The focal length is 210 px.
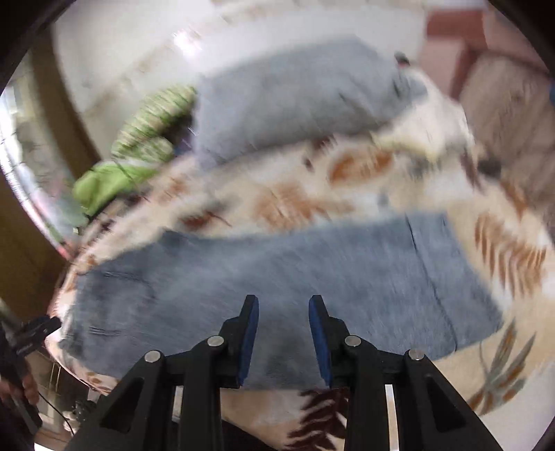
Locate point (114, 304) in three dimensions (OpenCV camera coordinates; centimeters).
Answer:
(-26.2, 9.4, 25.0)

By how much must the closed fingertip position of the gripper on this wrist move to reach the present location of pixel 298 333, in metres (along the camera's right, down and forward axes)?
(0.015, 0.047, 0.060)

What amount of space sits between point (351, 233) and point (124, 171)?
2.347 ft

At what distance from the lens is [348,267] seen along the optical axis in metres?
0.218

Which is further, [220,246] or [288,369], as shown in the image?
[220,246]

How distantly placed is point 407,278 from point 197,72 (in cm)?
108.5

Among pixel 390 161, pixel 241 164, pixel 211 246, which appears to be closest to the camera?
pixel 211 246

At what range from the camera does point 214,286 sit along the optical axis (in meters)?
0.237

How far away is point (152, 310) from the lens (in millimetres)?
235

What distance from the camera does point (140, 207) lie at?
1.777 feet

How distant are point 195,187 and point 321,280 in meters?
0.438

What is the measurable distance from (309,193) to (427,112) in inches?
13.95

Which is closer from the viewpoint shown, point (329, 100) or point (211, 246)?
point (211, 246)

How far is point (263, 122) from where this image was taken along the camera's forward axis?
0.455 m

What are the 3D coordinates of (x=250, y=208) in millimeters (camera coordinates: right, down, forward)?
(-55, -65, 376)

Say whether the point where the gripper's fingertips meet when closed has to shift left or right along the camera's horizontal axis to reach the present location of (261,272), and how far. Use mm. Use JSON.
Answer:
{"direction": "left", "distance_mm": 24}

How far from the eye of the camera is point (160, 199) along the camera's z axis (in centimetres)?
52.4

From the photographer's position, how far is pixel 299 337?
186 mm

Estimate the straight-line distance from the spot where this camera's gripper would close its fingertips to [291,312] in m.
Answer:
0.080

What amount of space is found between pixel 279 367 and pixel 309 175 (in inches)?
13.60

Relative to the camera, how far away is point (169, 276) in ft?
0.942

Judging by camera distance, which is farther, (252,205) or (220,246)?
(252,205)

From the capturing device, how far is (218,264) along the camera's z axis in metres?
0.271

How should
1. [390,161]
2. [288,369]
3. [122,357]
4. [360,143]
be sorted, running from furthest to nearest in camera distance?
[360,143], [390,161], [122,357], [288,369]

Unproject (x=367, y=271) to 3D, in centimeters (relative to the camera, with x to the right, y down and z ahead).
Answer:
(9.0, 2.8, 21.1)

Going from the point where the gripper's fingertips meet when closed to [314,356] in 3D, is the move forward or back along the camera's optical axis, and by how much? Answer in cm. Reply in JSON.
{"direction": "forward", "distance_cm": 4.2}

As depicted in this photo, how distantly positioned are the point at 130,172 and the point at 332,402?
778mm
